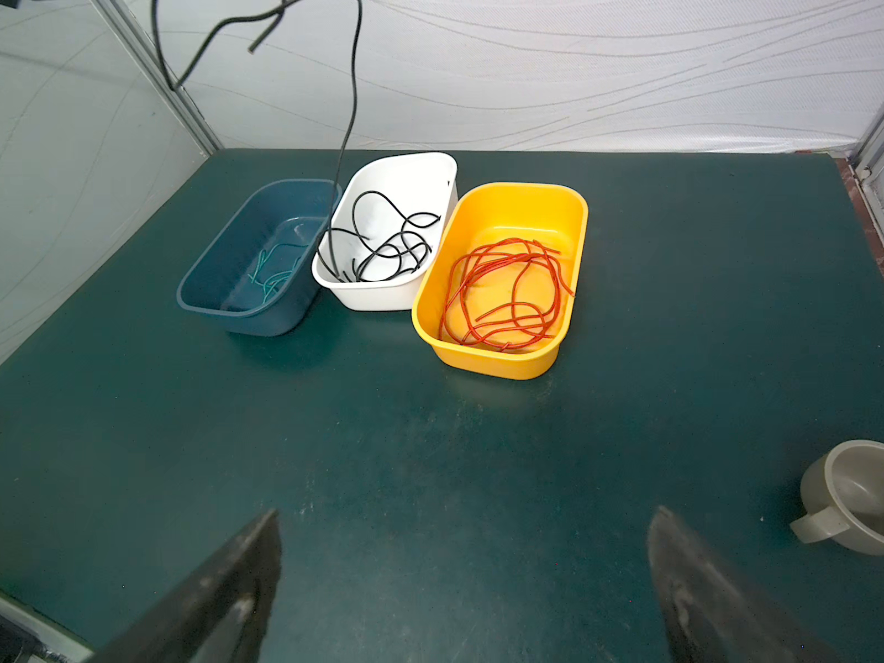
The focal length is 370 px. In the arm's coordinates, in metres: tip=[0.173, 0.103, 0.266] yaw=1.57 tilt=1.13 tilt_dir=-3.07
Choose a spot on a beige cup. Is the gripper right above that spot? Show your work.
Beige cup: pixel (879, 505)
Going straight down, the gripper lands at: (515, 592)
Error right in the image ~ 0.275 m
Error up in the image ~ 0.042 m
Image right, in the arm's axes = (cos(yaw), sin(yaw)) = (cos(1.57), sin(1.57)) = (0.001, 1.000)
Image up, in the arm's axes = (-sin(yaw), cos(yaw)) = (-1.000, 0.001)
Move = error right * image right + error up * image up = 0.275 * (0.001, 1.000) + 0.042 * (-1.000, 0.001) = (-0.042, 0.275) m
Goal = tip + move = (0.173, 0.103) + (-0.042, 0.275) = (0.131, 0.378) m
Length of the move = sqrt((-0.042)**2 + 0.275**2) = 0.278 m
Lined up (within 0.02 m)? 0.278 >= 0.02, so no
